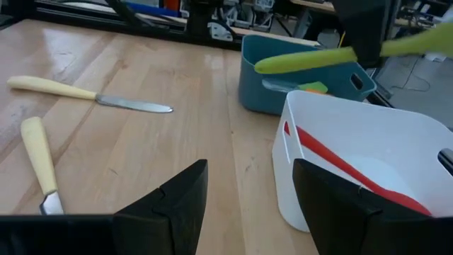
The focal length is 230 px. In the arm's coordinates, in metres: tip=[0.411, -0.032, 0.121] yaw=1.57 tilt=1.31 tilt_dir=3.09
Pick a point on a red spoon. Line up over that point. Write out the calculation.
Red spoon: at (307, 140)
Where the gripper would land: below the picture
Offset right in the picture ≈ 0.105 m
Offset up in the picture ≈ 0.143 m
Picture right, in the arm's axes = (cos(yaw), sin(yaw)) = (cos(1.57), sin(1.57)) = (0.001, 1.000)
Picture up, in the arm's axes = (-sin(yaw), cos(yaw)) = (-1.000, 0.001)
Move = offset right * picture right + offset up * picture up = 0.105 * (0.001, 1.000) + 0.143 * (-1.000, 0.001) = (-0.143, 0.105) m
Target = tip + move = (0.411, -0.032) + (-0.143, 0.105) = (0.268, 0.073) m
Distance to move = sqrt((-0.143)^2 + 0.105^2) = 0.177 m
Already lined up (within 0.02 m)? 0.177 >= 0.02, so no
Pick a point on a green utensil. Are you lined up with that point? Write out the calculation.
Green utensil: at (433, 41)
Where the gripper would land: below the picture
Offset right in the picture ≈ 0.112 m
Offset up in the picture ≈ 0.072 m
Picture right, in the arm's axes = (cos(yaw), sin(yaw)) = (cos(1.57), sin(1.57)) = (0.001, 1.000)
Picture up, in the arm's axes = (-sin(yaw), cos(yaw)) = (-1.000, 0.001)
Move = offset right * picture right + offset up * picture up = 0.112 * (0.001, 1.000) + 0.072 * (-1.000, 0.001) = (-0.072, 0.112) m
Target = tip + move = (0.411, -0.032) + (-0.072, 0.112) = (0.339, 0.080) m
Distance to move = sqrt((-0.072)^2 + 0.112^2) = 0.133 m
Lined up (within 0.02 m)? 0.133 >= 0.02, so no
